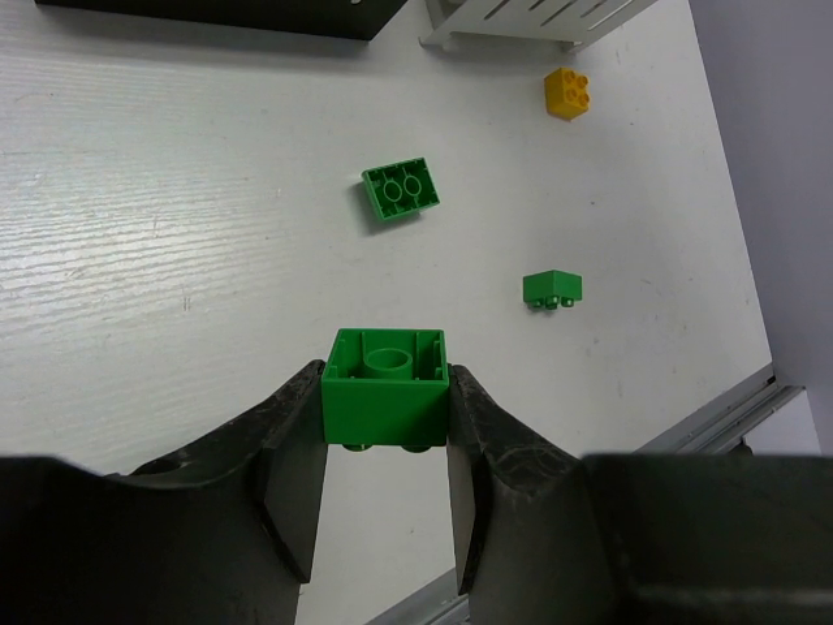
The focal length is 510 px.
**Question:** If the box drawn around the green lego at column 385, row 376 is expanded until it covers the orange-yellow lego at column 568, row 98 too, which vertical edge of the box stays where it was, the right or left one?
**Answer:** left

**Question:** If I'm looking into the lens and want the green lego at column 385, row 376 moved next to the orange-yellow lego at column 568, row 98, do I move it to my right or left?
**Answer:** left

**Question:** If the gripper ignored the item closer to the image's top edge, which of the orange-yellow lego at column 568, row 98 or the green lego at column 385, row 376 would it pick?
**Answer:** the green lego

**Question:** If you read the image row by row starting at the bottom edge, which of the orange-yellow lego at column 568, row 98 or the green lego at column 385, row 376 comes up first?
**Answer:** the green lego

